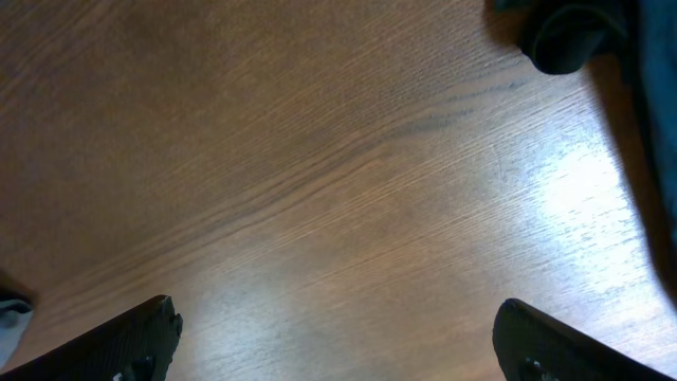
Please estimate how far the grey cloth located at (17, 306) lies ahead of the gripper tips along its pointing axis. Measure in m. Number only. 0.181
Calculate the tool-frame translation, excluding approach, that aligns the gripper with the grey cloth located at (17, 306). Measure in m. 0.311 to the left and 0.170 down
